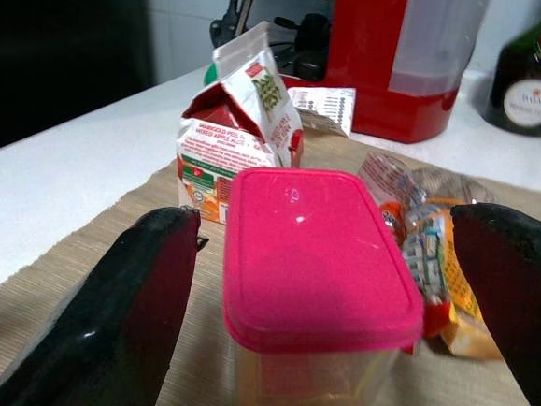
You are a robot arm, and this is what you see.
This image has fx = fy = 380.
Input: Please check if the pink lid's width goes beyond 0.1 m. True or false?
Output: False.
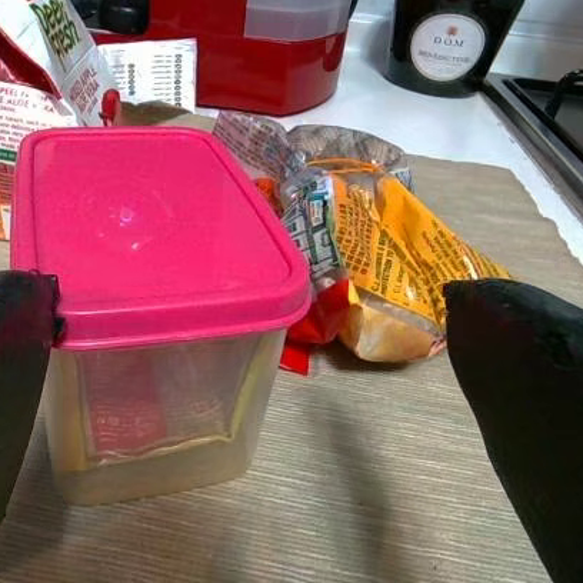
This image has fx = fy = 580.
Input: Please check if the pink-lidded tub's width goes beyond 0.023 m. True or false?
Output: True.
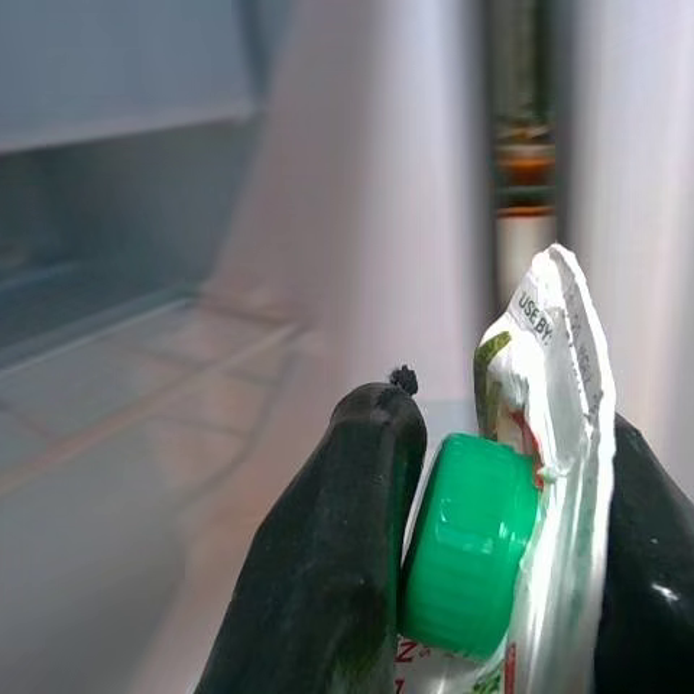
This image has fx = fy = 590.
Input: Please check if the green screw cap's width goes beyond 0.03 m. True or false?
Output: False.
